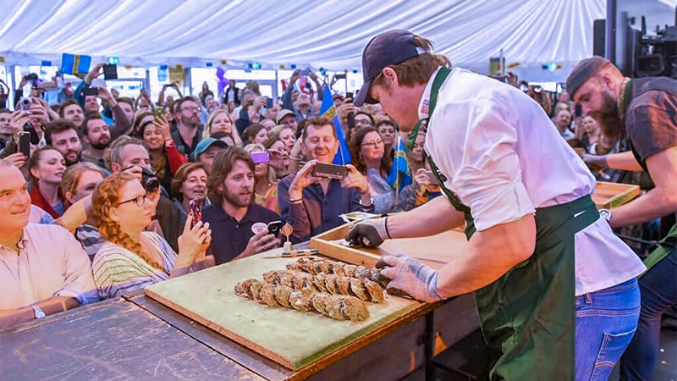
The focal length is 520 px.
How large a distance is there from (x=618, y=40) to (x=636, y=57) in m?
0.19

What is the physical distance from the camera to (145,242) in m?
2.29

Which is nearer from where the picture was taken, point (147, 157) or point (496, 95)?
point (496, 95)

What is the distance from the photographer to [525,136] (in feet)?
4.33

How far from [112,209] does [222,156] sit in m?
0.79

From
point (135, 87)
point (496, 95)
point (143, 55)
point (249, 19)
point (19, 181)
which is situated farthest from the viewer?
point (135, 87)

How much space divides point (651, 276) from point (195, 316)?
6.41ft

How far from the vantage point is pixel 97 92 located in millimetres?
5262

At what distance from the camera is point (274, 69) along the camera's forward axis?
11.6 metres

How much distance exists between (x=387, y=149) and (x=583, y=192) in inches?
125

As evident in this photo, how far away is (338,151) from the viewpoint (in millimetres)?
3799

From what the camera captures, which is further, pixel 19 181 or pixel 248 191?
pixel 248 191

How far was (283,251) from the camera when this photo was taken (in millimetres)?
1966

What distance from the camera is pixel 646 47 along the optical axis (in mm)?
4199

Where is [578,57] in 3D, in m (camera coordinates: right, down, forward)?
(5.65, -3.12, 12.36)

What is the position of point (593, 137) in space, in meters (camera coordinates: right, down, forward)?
(2.59, -0.54, 5.32)

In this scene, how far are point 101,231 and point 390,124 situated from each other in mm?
3398

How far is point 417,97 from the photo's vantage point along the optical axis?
1465 mm

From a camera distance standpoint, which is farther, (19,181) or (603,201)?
(603,201)

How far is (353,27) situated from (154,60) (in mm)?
3495

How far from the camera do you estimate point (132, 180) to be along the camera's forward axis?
229cm

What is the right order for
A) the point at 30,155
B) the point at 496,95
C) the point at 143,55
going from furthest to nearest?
the point at 143,55
the point at 30,155
the point at 496,95

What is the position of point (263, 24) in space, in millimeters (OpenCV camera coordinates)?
(-826, -1825, 5785)
